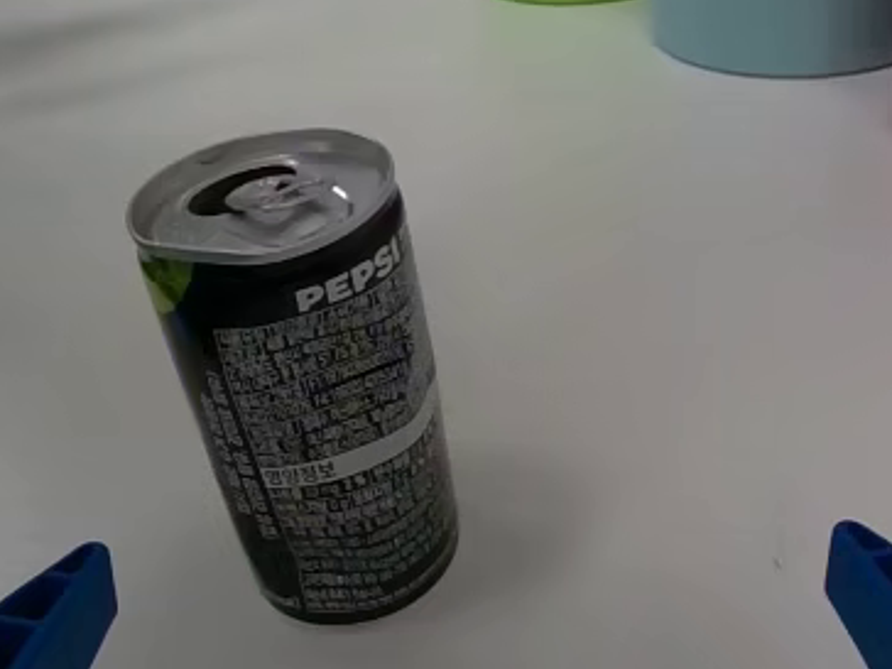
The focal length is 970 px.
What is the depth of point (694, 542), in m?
0.234
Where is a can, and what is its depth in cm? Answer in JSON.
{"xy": [305, 381], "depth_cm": 18.7}
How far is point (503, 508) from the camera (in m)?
0.250
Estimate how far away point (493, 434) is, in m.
0.274
